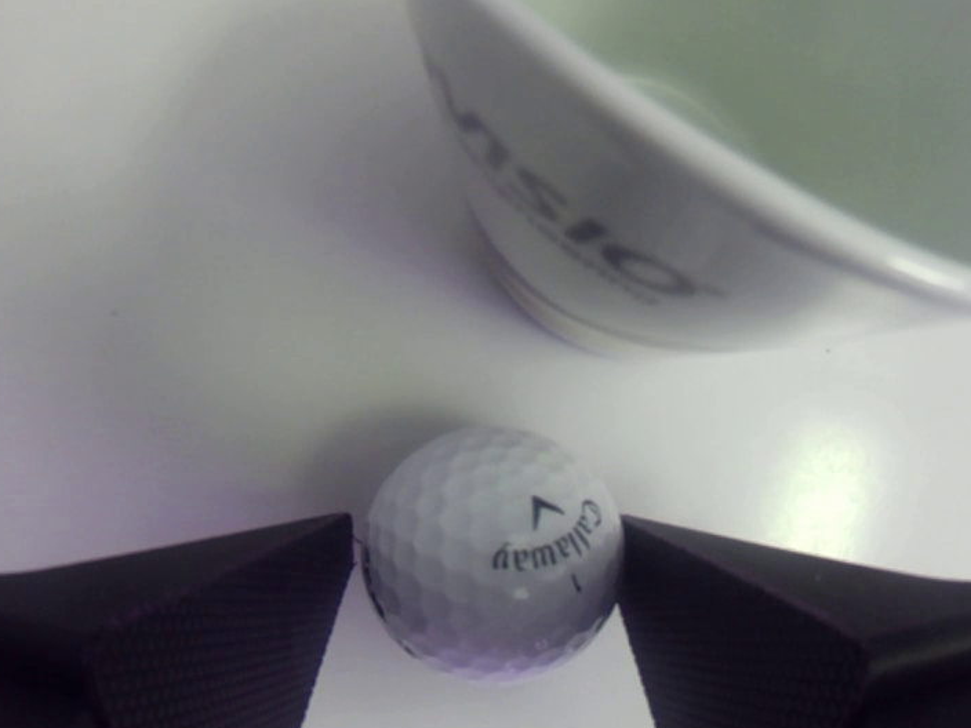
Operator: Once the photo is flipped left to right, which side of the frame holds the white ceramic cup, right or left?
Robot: left
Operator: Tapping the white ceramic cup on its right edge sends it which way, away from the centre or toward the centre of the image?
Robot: toward the centre
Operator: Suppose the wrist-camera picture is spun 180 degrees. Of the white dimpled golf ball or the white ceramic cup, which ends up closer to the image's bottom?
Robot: the white ceramic cup
